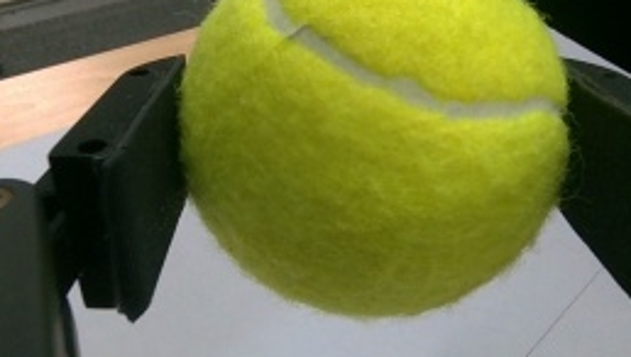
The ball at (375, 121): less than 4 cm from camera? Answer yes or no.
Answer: no
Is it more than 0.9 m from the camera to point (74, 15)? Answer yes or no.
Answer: yes
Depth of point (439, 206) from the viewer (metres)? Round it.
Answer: Estimated at 0.08 m.
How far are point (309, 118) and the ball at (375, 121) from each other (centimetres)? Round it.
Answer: ~1 cm
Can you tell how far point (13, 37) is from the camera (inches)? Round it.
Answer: Maybe 60 in.
